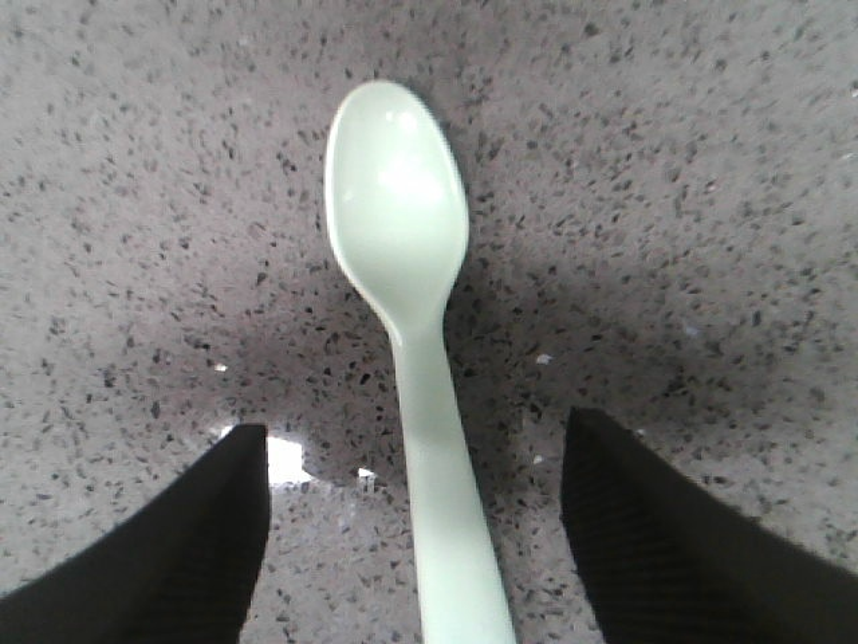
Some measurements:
<question>If I want the fingers aimed exactly at the spoon near (398,200), how do I shift them without going forward?</question>
<answer>Shift it 0.3 cm to the left and 3.5 cm up.</answer>
<question>Ignoring left-right and up-down, how far ahead of the fingers along the approach axis is the spoon near (398,200)?</question>
<answer>I'd say 5.2 cm.</answer>
